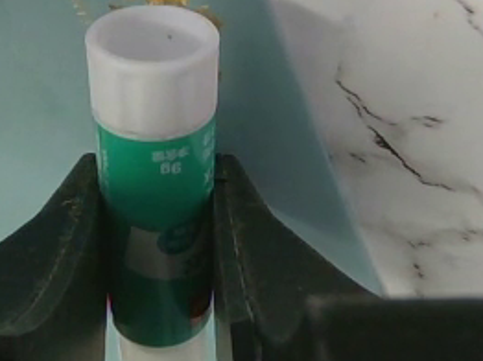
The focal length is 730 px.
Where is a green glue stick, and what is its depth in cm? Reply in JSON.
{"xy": [155, 52], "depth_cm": 10.2}
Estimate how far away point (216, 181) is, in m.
0.13
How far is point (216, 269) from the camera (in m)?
0.12
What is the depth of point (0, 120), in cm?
17.7
